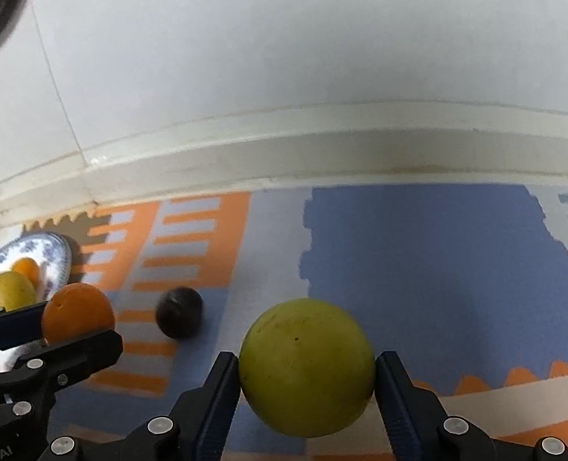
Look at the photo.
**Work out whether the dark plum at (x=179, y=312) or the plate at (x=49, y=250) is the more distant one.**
the plate

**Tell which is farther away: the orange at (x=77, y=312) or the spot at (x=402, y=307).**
the spot at (x=402, y=307)

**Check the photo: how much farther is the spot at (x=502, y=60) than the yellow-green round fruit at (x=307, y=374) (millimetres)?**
136 millimeters

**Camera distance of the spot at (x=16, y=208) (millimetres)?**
359 millimeters

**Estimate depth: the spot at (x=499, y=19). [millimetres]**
205 millimeters

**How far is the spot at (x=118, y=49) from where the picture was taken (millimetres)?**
254 millimeters

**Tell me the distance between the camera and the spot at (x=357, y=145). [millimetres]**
285 millimeters

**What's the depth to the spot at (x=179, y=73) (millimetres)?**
270 millimeters

